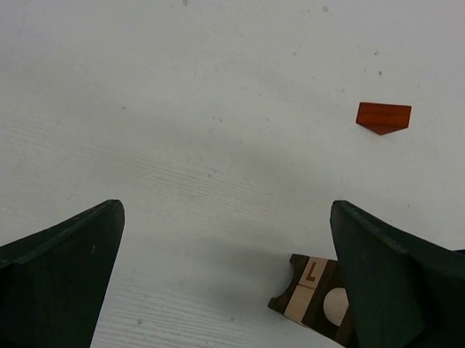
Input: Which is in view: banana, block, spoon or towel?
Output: Block
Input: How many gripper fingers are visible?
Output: Two gripper fingers are visible.
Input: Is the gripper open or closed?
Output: It's open
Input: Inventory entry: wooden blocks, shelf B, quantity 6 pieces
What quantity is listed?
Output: 6 pieces
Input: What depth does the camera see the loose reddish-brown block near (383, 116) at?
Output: 16.5 inches
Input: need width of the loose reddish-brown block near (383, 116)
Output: 1.5 inches
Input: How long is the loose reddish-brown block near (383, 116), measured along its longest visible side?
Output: 2.3 inches
